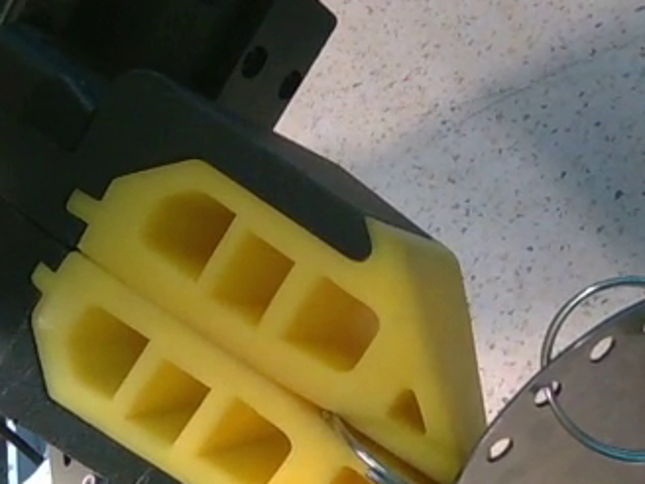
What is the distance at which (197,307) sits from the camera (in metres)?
0.106

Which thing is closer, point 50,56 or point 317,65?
point 50,56

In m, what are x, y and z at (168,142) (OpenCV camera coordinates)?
(-0.021, -0.013, 0.105)

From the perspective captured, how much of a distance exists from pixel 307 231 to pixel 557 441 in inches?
2.09

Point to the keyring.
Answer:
[600,423]

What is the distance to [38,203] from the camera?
0.109 m

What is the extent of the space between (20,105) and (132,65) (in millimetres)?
27

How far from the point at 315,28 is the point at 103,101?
5.7 centimetres

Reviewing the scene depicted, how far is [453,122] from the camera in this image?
0.378 metres

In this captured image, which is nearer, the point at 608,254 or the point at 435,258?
the point at 435,258

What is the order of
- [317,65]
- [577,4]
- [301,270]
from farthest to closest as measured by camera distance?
[317,65] → [577,4] → [301,270]

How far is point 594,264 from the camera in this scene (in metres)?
0.291

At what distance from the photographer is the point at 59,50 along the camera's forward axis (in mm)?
115

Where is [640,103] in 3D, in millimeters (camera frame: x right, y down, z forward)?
(131, -57, 316)

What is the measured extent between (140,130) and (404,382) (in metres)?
0.049

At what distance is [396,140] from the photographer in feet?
1.304

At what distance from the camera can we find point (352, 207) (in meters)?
0.101

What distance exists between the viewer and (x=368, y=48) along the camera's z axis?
0.452 m
